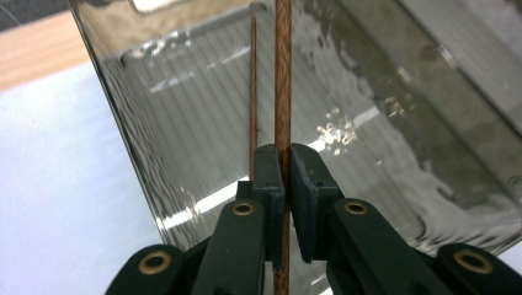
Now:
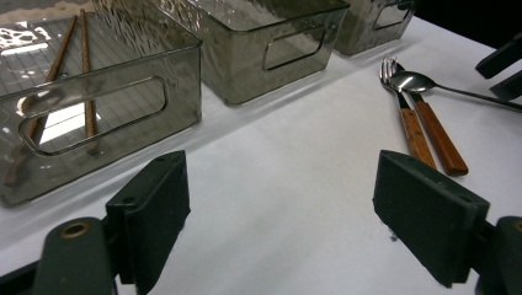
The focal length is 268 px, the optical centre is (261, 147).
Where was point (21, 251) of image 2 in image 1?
out of view
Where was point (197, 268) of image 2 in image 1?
out of view
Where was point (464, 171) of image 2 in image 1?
out of view
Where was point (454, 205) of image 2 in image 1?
on the gripper
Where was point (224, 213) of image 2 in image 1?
out of view
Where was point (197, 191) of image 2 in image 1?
out of view
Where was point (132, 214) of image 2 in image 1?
on the gripper
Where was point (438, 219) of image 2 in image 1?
on the gripper
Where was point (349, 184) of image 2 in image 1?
out of view
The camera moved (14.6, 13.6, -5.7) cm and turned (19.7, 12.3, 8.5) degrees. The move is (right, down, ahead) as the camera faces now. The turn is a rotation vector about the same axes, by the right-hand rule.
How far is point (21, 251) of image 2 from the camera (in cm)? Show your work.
Match in image 1: out of view, so can't triangulate
Depth by eye ≈ 15.3 cm
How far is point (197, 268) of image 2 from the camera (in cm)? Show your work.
Match in image 1: out of view, so can't triangulate
Depth by eye ≈ 15.9 cm
